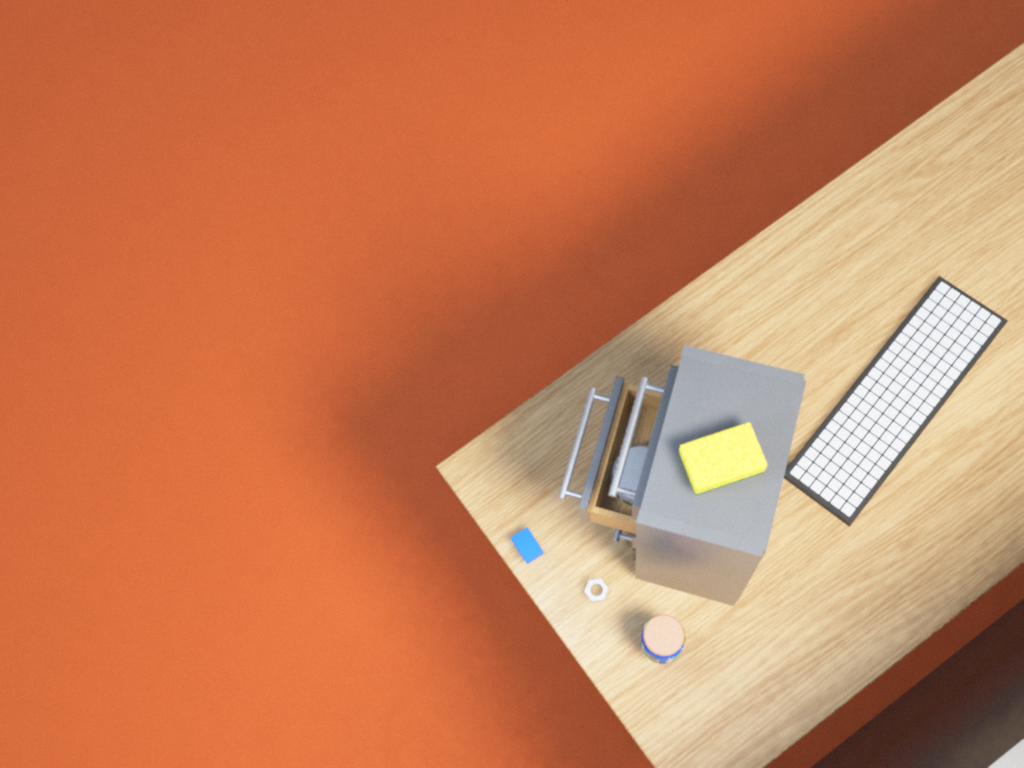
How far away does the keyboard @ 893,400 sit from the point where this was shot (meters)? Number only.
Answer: 1.86
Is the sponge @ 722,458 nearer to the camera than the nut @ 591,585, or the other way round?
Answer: sponge
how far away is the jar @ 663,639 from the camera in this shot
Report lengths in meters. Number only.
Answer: 1.68
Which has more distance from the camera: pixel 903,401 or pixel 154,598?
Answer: pixel 154,598
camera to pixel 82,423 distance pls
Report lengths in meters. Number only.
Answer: 2.92
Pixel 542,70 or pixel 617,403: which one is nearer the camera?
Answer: pixel 617,403
